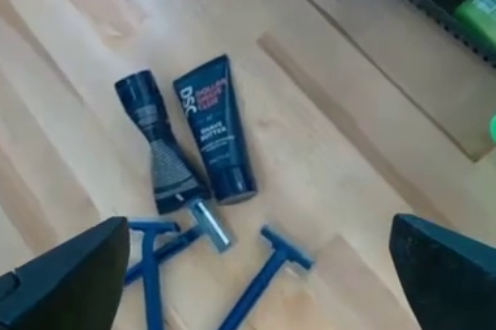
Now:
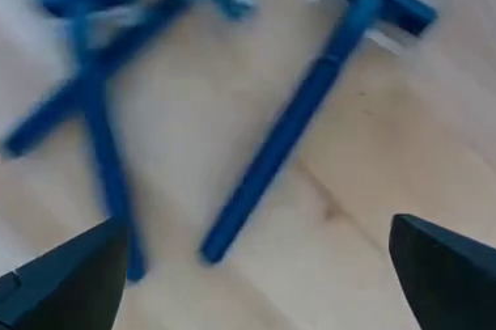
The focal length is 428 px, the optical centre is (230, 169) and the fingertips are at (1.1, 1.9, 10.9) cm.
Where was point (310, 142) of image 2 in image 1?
[256, 313]
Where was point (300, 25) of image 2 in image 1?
[254, 254]
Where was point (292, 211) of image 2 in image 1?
out of view
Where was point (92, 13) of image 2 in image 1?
[157, 234]
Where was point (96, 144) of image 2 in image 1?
[145, 296]
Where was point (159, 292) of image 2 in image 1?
out of view
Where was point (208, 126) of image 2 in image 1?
[206, 297]
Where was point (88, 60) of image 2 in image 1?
[153, 256]
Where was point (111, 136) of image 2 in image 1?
[159, 293]
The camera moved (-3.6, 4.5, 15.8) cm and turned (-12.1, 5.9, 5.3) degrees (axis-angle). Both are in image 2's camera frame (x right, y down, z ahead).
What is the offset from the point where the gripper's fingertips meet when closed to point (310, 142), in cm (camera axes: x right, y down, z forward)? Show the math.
Same point in image 1: (256, 313)
Lens distortion: small
Corrected for the turn = (256, 313) rotated by (12.1, -5.9, -5.3) degrees = (220, 217)
Disparity in x = 220 − 310 = -90 px
Pixels from centre = 220 − 230 = -10 px
Depth = (focal length × move right − pixels from centre × move ahead) / disparity = (428 × (-3.6) − (-10) × 15.8) / (-90) = (-1540.8 − (-158)) / (-90) = -1382.8 / (-90) = 15.4 cm
Right of the camera = (x − centre x) × depth / focal length = (310 − 230) × 15.4 / 428 = 2.9 cm
Down from the camera = (y − centre y) × depth / focal length = (142 − 169) × 15.4 / 428 = -1.0 cm
From the fingertips = (right, down, depth) − fingertips = (2.9, -1.0, 15.4) − (1.1, 1.9, 10.9) = (1.8, -2.9, 4.5) cm
Between the fingers? no
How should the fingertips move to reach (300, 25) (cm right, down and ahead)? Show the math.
Same point in image 1: (254, 254)
Lens distortion: small
Corrected for the turn = (254, 254) rotated by (12.1, -5.9, -5.3) degrees = (213, 162)
Disparity in y = 162 − 25 = 137 px
Pixels from centre = 162 − 169 = -7 px
Depth = (focal length × move down − pixels from centre × move ahead) / disparity = (428 × 4.5 − (-7) × 15.8) / 137 = (1926 − (-110.6)) / 137 = 2036.6 / 137 = 14.9 cm
Right of the camera = (x − centre x) × depth / focal length = (300 − 230) × 14.9 / 428 = 2.4 cm
Down from the camera = (y − centre y) × depth / focal length = (25 − 169) × 14.9 / 428 = -5.0 cm
From the fingertips = (right, down, depth) − fingertips = (2.4, -5.0, 14.9) − (1.1, 1.9, 10.9) = (1.3, -6.9, 4.0) cm
Between the fingers? no
